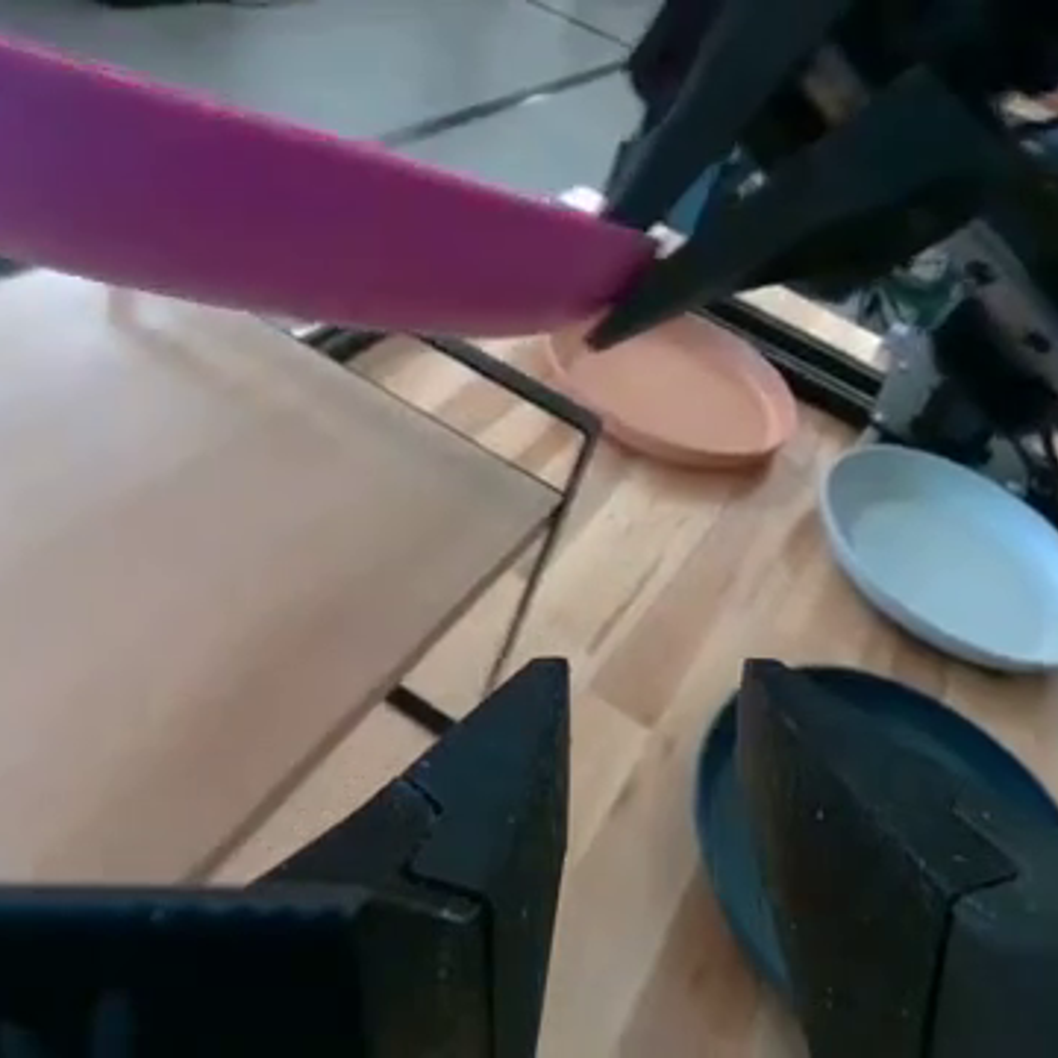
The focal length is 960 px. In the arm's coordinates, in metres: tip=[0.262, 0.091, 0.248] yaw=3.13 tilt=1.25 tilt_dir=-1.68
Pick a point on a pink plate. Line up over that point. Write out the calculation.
Pink plate: pixel (7, 148)
Spot straight below the gripper: below the image
Offset right in the image ≈ -0.081 m
Offset up in the image ≈ 0.028 m
Image right, in the arm's axes = (cos(yaw), sin(yaw)) = (cos(3.13), sin(3.13)) = (-1.000, 0.012)
Image up, in the arm's axes = (-sin(yaw), cos(yaw)) = (-0.012, -1.000)
Move = offset right · image right + offset up · image up = -0.081 · (-1.000, 0.012) + 0.028 · (-0.012, -1.000) = (0.081, -0.029) m
Goal = tip + move = (0.262, 0.091) + (0.081, -0.029) = (0.343, 0.062) m
Distance to move = √(0.081² + (-0.029)²) = 0.086 m
Already lined up (within 0.02 m)? 0.086 ≥ 0.02, so no
